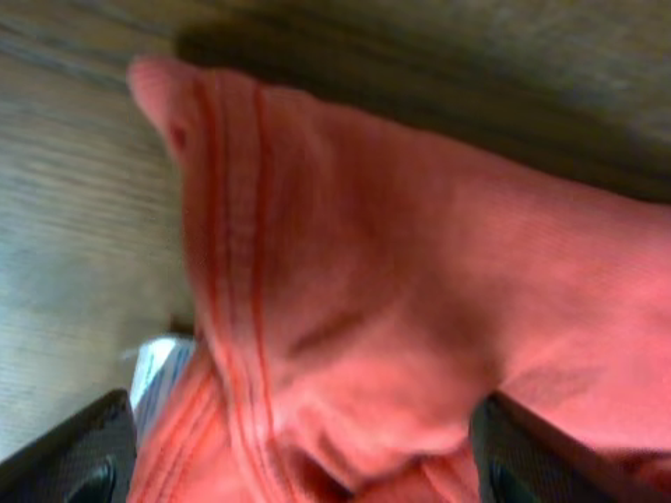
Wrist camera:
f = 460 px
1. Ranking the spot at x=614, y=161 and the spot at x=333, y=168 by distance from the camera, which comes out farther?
That would be the spot at x=614, y=161.
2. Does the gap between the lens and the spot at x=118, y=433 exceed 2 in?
Yes.
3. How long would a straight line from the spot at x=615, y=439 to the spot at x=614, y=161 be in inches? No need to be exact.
~3 in
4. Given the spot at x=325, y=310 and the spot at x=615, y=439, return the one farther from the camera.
The spot at x=615, y=439 sits farther back.
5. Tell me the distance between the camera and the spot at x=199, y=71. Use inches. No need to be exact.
Looks like 3 in.
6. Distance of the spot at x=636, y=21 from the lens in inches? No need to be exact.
Roughly 4 in from the viewpoint.
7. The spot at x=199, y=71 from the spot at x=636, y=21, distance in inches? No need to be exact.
Somewhere around 3 in.
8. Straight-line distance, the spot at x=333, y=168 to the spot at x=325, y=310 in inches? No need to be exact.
They're about 1 in apart.
